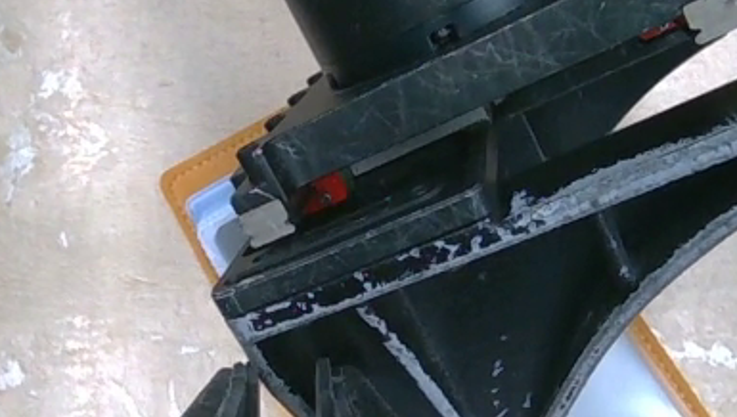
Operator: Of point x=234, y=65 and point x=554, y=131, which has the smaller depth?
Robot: point x=554, y=131
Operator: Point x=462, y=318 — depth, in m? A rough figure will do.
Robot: 0.15
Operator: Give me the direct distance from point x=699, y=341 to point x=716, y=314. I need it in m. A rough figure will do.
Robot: 0.01
